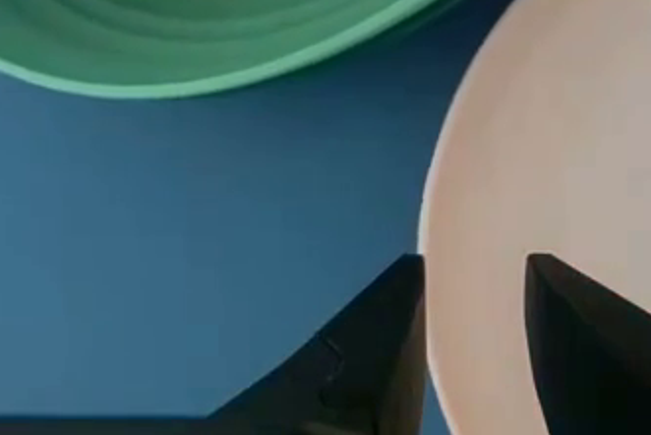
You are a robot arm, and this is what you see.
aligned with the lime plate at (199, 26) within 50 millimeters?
no

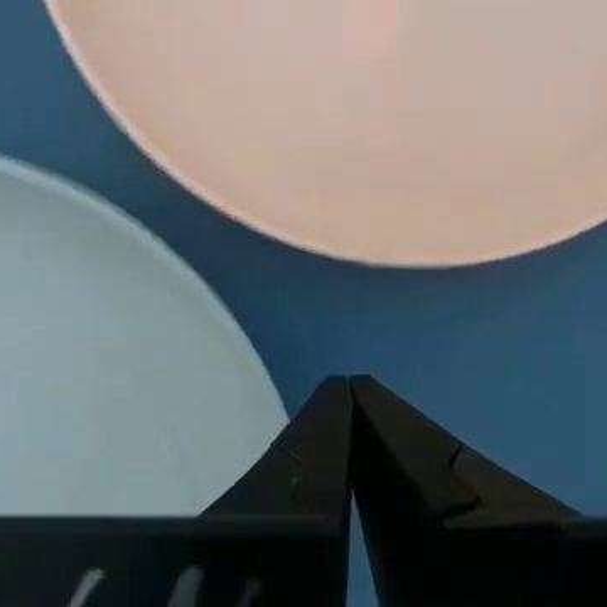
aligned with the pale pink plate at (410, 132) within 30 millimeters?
no

